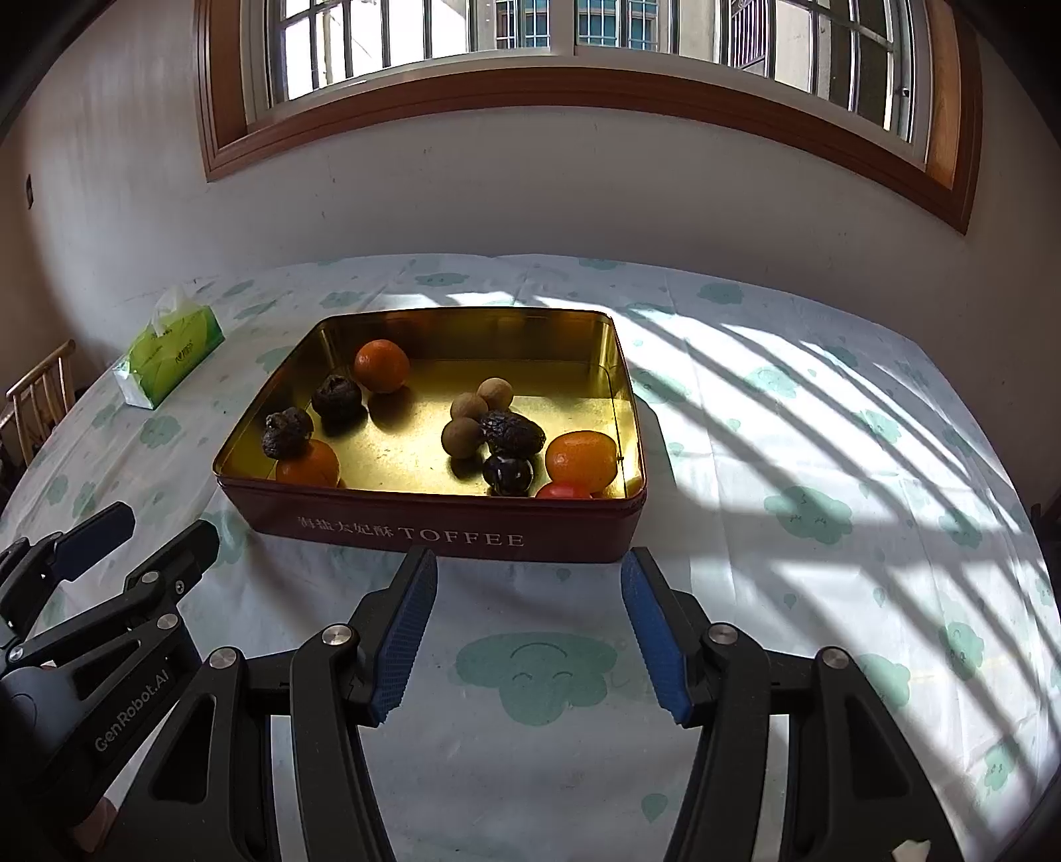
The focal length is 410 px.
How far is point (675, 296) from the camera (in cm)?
42.6
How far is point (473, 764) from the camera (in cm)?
13.1
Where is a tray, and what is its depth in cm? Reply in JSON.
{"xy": [403, 495], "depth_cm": 17.1}
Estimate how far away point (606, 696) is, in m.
0.15
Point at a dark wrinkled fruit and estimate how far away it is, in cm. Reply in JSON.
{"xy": [510, 432], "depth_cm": 23.0}
